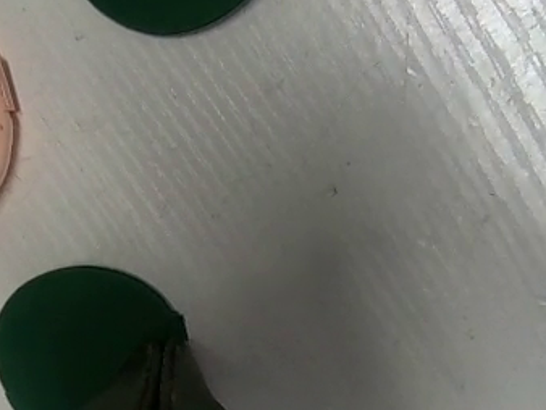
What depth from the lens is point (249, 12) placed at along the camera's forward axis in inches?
5.20

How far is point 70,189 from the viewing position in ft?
0.472

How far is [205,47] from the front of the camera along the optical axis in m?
0.135

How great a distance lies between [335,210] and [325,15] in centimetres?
3.8

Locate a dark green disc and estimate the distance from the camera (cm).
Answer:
(70, 339), 14.5 cm

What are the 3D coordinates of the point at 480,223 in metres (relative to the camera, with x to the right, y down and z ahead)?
(0.040, 0.004, 0.130)

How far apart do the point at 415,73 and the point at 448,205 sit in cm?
2.6

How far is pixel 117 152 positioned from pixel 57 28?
0.030m

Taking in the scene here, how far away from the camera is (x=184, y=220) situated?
0.460 ft

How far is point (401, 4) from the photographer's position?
0.127m

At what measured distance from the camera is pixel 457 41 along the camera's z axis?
0.127 m

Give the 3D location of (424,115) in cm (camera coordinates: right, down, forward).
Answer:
(2.9, -1.7, 12.9)

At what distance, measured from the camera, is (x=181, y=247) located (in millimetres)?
141

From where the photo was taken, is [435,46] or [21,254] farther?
[21,254]

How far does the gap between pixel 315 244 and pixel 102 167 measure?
0.166ft

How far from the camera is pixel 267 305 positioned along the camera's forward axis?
14.0 cm
